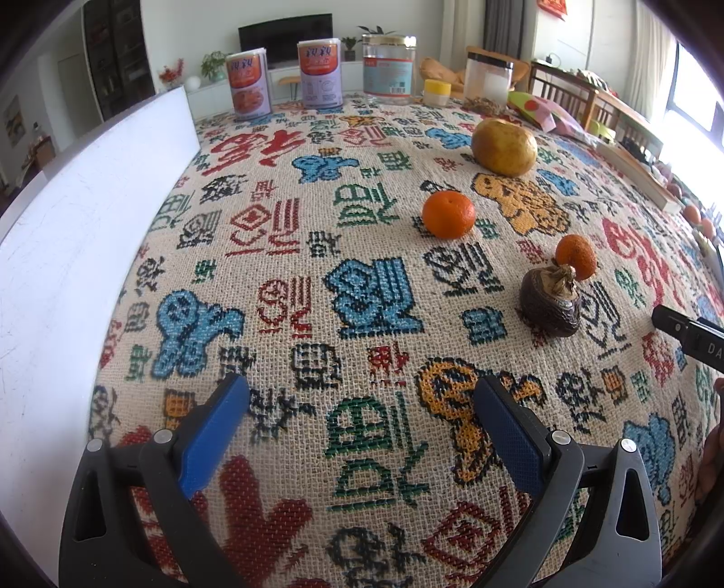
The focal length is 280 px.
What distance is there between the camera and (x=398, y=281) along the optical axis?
14.7 centimetres

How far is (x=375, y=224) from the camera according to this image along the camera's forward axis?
0.176 m

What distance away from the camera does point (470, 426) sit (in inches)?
3.97

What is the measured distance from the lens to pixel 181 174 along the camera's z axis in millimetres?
243

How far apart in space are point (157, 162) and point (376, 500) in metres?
0.306

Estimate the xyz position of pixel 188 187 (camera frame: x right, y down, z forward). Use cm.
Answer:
(-17.0, -11.1, 22.5)

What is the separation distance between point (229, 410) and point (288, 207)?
0.483 ft

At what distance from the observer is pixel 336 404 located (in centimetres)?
10.9

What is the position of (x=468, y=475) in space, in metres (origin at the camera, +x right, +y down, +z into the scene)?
(0.043, 0.070, 0.089)

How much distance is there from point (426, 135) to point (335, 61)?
0.192 m

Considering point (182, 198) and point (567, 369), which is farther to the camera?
point (182, 198)

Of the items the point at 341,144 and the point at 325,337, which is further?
the point at 341,144

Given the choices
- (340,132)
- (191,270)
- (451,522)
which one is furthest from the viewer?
(340,132)

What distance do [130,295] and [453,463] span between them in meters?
0.212

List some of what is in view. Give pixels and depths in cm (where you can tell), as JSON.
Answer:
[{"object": "black-lidded jar", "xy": [489, 76], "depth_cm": 32.4}, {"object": "yellow-brown pear", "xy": [504, 146], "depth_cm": 19.8}, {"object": "patterned woven tablecloth", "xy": [362, 281], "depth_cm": 14.8}, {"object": "dark brown water chestnut", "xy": [550, 301]}, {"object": "small yellow-lidded jar", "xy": [436, 92], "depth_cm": 35.8}, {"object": "clear jar", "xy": [388, 66]}]

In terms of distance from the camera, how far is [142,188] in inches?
6.80

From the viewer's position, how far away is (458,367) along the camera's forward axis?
4.62 inches

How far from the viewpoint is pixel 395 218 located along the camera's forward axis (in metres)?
0.181
